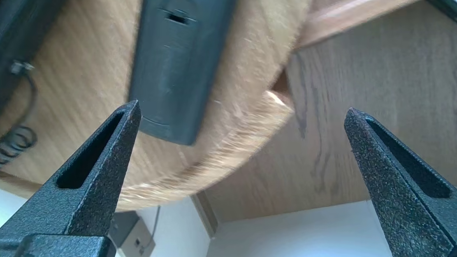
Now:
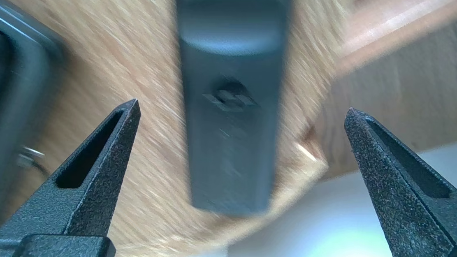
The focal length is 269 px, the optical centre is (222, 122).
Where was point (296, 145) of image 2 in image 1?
[268, 93]
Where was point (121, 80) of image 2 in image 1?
[118, 6]
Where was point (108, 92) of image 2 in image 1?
[105, 17]
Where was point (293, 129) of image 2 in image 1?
[268, 75]
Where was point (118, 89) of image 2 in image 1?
[115, 14]
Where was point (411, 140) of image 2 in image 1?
hidden
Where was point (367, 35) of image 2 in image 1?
[345, 6]
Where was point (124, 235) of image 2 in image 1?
hidden
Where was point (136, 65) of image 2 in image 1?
out of view
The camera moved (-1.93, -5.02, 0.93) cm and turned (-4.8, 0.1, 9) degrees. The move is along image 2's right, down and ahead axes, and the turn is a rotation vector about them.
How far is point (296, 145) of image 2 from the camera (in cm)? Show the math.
Same point in image 1: (268, 93)
Lens distortion: small
Without the rotation = (268, 93) rotated by (4.8, -0.1, -9) degrees = (261, 63)
Shift in y = 63 − 145 = -82 px
Pixels from centre = 63 − 122 = -59 px
Depth = (focal length × move down − pixels from centre × move ahead) ÷ shift = (269 × (-5.02) − (-59) × 0.93) ÷ (-82) = (-1350.38 − (-54.87)) ÷ (-82) = -1295.51 ÷ (-82) = 15.8 cm
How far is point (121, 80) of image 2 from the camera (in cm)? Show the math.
Same point in image 1: (118, 6)
Lens distortion: small
Without the rotation = (118, 6) rotated by (4.8, -0.1, -9) degrees = (94, -3)
Shift in y = -3 − 80 = -83 px
Pixels from centre = -3 − 122 = -125 px
Depth = (focal length × move down − pixels from centre × move ahead) ÷ shift = (269 × (-5.02) − (-125) × 0.93) ÷ (-83) = (-1350.38 − (-116.25)) ÷ (-83) = -1234.13 ÷ (-83) = 14.9 cm
